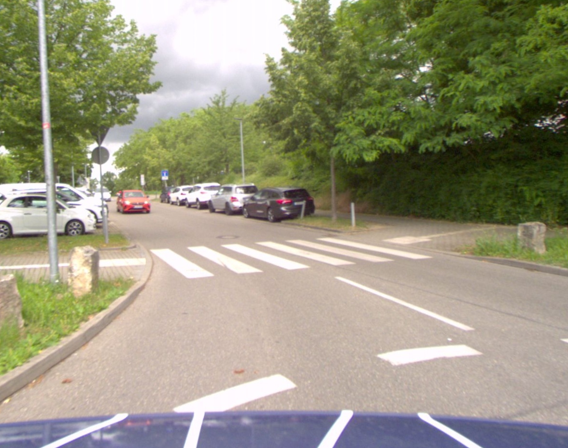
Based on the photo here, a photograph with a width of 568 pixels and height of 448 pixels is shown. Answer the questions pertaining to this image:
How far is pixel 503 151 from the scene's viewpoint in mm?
15574

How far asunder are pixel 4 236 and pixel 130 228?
213 inches

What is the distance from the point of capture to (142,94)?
10.7 metres

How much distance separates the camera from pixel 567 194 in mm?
12871

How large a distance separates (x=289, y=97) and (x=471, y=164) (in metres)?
6.63

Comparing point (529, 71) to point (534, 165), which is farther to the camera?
point (534, 165)

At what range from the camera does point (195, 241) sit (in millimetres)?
13541

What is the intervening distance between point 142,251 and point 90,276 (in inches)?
225

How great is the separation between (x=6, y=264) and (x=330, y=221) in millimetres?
11569

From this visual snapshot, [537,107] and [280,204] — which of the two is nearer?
[537,107]

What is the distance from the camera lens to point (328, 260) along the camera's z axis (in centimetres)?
1074

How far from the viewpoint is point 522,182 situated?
1377 cm

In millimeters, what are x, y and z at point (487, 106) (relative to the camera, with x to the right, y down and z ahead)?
(4670, -2835, 11419)

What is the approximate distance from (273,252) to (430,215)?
7.41 meters

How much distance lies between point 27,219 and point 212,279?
843cm

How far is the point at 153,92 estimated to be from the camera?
11609 mm

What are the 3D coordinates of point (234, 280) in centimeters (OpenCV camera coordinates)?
(-98, 105, 819)

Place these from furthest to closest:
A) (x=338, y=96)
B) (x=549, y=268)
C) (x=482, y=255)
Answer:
(x=338, y=96), (x=482, y=255), (x=549, y=268)

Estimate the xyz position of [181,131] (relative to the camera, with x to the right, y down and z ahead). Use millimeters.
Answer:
(-18278, -16120, 73655)

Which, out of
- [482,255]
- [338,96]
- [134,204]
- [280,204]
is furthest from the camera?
[134,204]

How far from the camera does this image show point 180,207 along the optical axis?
31.8m

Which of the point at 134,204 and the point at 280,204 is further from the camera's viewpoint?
the point at 134,204

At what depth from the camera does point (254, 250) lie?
39.7 ft
